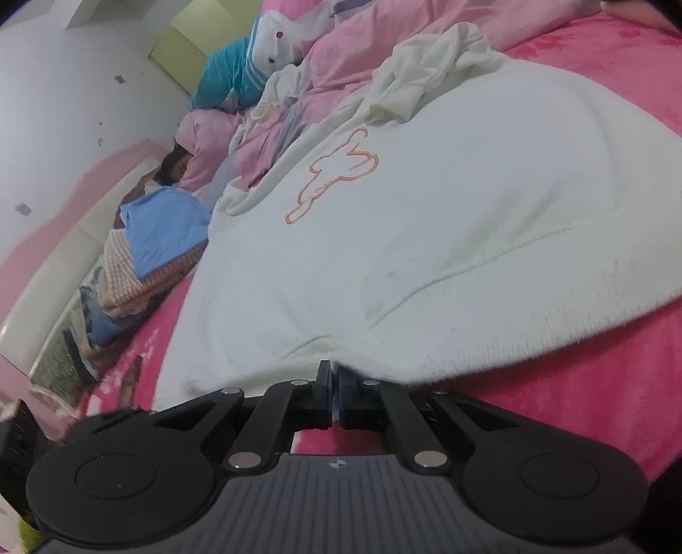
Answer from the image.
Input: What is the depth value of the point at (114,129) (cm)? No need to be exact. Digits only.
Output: 131
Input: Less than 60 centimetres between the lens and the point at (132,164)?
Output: no
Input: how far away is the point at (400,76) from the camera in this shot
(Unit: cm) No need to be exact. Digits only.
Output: 37
